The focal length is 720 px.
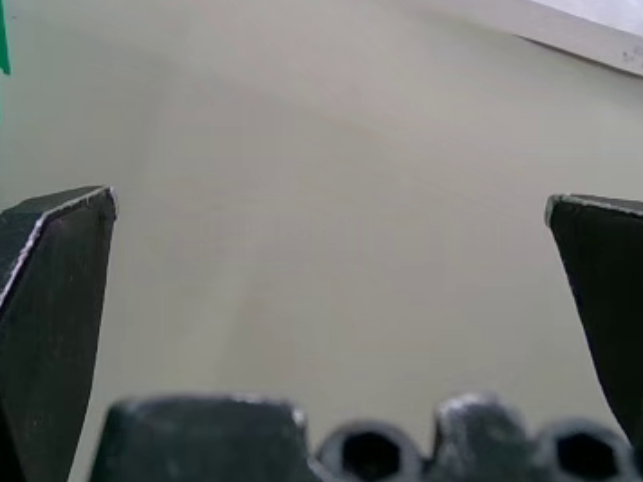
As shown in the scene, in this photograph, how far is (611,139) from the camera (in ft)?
0.892

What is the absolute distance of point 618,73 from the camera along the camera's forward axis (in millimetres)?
293

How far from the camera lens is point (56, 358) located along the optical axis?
7.3 cm

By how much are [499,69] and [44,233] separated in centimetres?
23.3

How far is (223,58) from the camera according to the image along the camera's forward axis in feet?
0.774

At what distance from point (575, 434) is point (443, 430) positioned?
0.011 meters

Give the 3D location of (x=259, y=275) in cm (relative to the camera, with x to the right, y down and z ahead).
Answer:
(-1.7, 0.9, 19.8)

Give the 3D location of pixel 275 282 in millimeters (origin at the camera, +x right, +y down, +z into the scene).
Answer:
(-13, 11, 198)

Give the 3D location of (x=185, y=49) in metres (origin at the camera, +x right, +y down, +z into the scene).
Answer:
(-0.046, -0.064, 0.233)

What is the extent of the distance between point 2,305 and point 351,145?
0.177m

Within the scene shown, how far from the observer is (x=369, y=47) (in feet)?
0.850

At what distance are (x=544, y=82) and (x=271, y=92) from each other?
0.113 meters

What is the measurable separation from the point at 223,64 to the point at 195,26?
0.062 ft

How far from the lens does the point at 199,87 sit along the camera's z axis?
0.227 m

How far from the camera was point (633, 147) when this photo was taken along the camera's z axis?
10.74 inches

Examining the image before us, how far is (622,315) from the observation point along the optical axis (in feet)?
0.286

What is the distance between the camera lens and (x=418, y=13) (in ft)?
0.910
